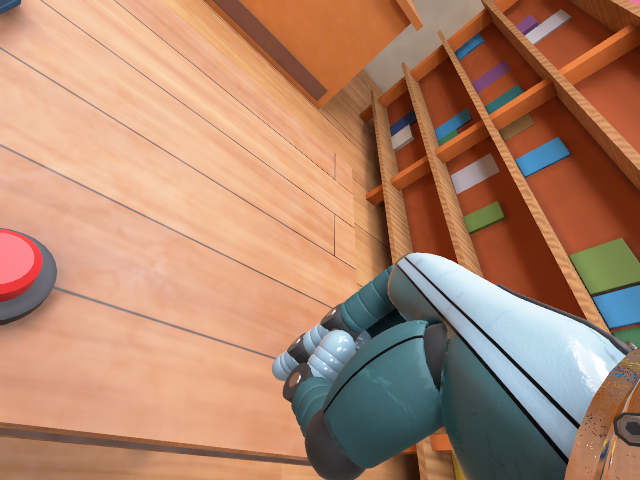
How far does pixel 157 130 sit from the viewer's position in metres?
0.468

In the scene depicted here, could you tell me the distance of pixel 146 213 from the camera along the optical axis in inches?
15.70

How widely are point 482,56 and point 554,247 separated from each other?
212.9 cm

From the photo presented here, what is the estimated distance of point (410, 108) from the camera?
3146 millimetres

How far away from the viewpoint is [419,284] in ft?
0.315

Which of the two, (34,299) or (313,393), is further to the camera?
(34,299)

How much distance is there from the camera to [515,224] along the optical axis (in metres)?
1.807

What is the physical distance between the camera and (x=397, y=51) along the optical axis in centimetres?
434.7

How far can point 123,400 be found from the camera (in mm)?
300

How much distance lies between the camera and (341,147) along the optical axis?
109.81 inches

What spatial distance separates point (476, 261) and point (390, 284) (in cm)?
194.7

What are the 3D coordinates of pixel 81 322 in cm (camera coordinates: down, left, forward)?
(8.0, 23.0, 30.3)

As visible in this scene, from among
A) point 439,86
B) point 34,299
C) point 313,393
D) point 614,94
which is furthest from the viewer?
point 439,86

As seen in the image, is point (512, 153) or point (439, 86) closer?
point (512, 153)

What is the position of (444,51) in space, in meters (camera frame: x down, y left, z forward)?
(-1.768, -1.168, 2.942)

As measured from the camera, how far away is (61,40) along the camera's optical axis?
418mm

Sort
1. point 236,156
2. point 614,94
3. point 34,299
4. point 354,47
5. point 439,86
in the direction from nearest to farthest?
point 34,299, point 236,156, point 614,94, point 354,47, point 439,86

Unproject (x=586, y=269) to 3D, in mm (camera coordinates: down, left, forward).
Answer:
(136, -1226, 1443)

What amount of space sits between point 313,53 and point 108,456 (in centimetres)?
261.9

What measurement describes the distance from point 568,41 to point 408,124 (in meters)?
1.238

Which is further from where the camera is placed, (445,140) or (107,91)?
(445,140)

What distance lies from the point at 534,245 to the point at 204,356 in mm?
1835

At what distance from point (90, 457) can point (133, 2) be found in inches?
41.24
